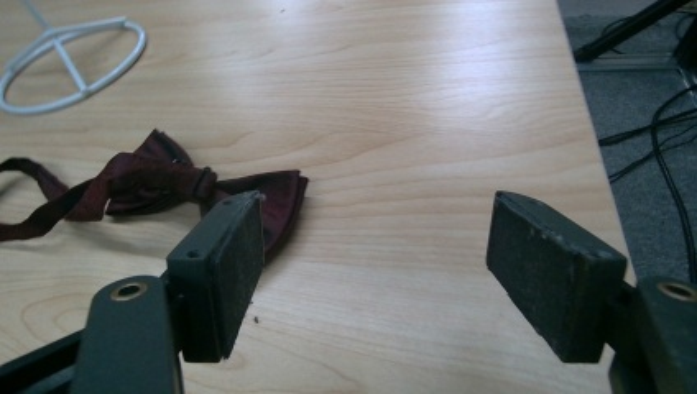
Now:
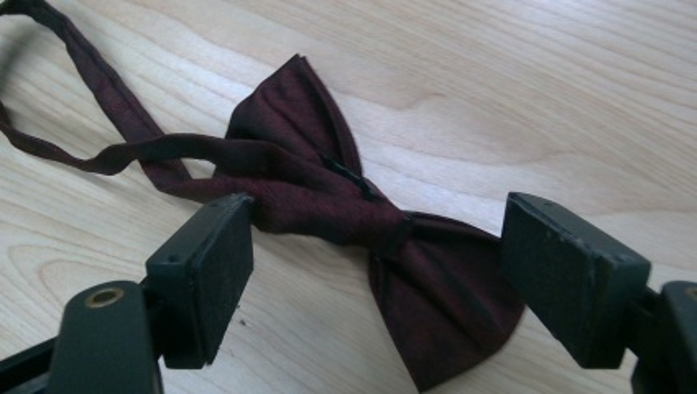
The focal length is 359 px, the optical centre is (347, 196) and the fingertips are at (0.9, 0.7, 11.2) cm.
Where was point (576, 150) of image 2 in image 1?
[332, 131]
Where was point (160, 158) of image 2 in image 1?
[71, 206]
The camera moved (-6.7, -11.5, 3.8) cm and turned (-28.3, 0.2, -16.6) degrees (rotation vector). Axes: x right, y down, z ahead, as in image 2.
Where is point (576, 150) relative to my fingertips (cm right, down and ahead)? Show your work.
Match in image 1: (332, 131)
Lens distortion: small
Without the rotation = (332, 131) rotated by (28.3, -0.2, 16.6) degrees = (381, -90)
Parallax in y = -90 − 150 = -240 px
Pixels from centre = -90 − 196 = -286 px
Depth = (focal length × move down − pixels from centre × move ahead) / parallax = (359 × (-11.5) − (-286) × 3.8) / (-240) = (-4128.5 − (-1086.8)) / (-240) = -3041.7 / (-240) = 12.7 cm
Right of the camera = (x − centre x) × depth / focal length = (576 − 347) × 12.7 / 359 = 8.1 cm
Down from the camera = (y − centre y) × depth / focal length = (150 − 196) × 12.7 / 359 = -1.6 cm
Offset = (right, down, depth) − fingertips = (8.1, -1.6, 12.7) − (0.9, 0.7, 11.2) = (7.2, -2.3, 1.5) cm
Would closing now pinch that exact spot? no
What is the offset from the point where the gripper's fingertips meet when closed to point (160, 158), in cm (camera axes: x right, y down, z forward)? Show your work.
Match in image 1: (71, 206)
Lens distortion: small
Without the rotation = (71, 206) rotated by (28.3, -0.2, 16.6) degrees = (56, -84)
Parallax in y = -84 − 158 = -242 px
Pixels from centre = -84 − 196 = -280 px
Depth = (focal length × move down − pixels from centre × move ahead) / parallax = (359 × (-11.5) − (-280) × 3.8) / (-242) = (-4128.5 − (-1064)) / (-242) = -3064.5 / (-242) = 12.7 cm
Right of the camera = (x − centre x) × depth / focal length = (160 − 347) × 12.7 / 359 = -6.6 cm
Down from the camera = (y − centre y) × depth / focal length = (158 − 196) × 12.7 / 359 = -1.3 cm
Offset = (right, down, depth) − fingertips = (-6.6, -1.3, 12.7) − (0.9, 0.7, 11.2) = (-7.5, -2.0, 1.5) cm
Would closing now pinch that exact spot? no
